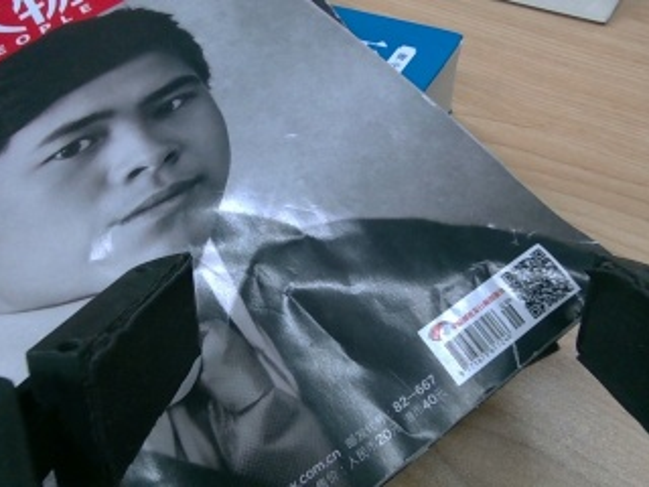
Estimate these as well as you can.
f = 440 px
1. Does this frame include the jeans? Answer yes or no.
no
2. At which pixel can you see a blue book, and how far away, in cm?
(406, 47), 17 cm
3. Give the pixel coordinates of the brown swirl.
There isn't a brown swirl in this view.
